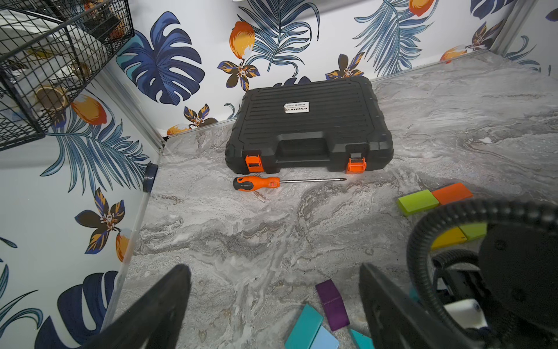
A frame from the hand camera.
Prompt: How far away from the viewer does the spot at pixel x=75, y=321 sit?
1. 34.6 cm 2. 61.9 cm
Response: 1. 34.6 cm

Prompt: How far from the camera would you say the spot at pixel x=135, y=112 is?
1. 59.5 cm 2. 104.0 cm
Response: 1. 59.5 cm

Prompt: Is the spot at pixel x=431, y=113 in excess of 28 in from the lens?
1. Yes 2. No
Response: 2. No

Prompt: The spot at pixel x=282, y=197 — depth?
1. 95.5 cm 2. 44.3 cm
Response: 2. 44.3 cm

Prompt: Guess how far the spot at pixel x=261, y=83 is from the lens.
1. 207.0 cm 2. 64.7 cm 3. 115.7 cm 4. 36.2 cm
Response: 2. 64.7 cm

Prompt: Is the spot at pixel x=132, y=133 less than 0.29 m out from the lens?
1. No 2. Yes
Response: 1. No

